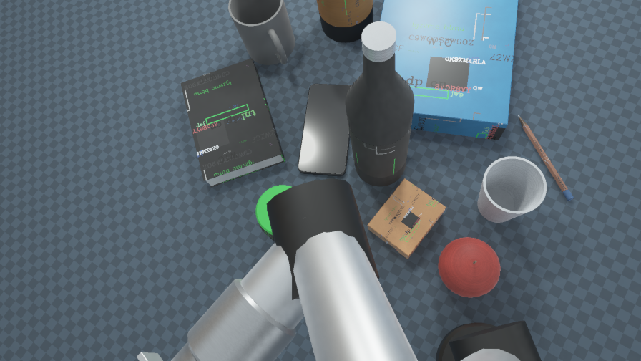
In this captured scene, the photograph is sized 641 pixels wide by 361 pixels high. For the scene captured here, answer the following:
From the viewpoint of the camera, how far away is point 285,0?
78.9 centimetres

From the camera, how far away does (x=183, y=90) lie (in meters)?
0.718

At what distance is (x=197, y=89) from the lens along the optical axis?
2.346 feet

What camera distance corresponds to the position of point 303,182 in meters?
0.673

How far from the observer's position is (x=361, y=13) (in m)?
0.689

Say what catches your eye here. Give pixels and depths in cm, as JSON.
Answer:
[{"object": "box", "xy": [405, 218], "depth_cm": 60.9}, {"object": "book", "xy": [231, 123], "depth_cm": 68.7}, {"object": "cup", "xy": [511, 189], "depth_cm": 61.3}, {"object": "bottle", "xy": [380, 110], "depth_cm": 45.9}]

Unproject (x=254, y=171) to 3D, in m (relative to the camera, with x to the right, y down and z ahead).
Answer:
(-0.102, -0.014, 0.688)

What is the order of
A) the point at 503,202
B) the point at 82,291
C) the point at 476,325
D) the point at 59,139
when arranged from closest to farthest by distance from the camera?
the point at 476,325, the point at 503,202, the point at 82,291, the point at 59,139

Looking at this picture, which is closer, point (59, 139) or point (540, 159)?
point (540, 159)

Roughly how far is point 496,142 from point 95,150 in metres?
0.635

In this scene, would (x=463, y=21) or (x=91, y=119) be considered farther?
(x=91, y=119)

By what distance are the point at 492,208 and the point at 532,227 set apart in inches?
3.84

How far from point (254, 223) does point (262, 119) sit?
0.158 m

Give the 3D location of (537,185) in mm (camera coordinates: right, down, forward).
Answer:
(268, 7, 551)

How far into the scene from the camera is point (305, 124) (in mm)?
695

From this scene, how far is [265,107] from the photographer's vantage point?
68.8 cm

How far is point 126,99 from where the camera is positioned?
76.4cm

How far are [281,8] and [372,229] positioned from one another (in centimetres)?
35.0
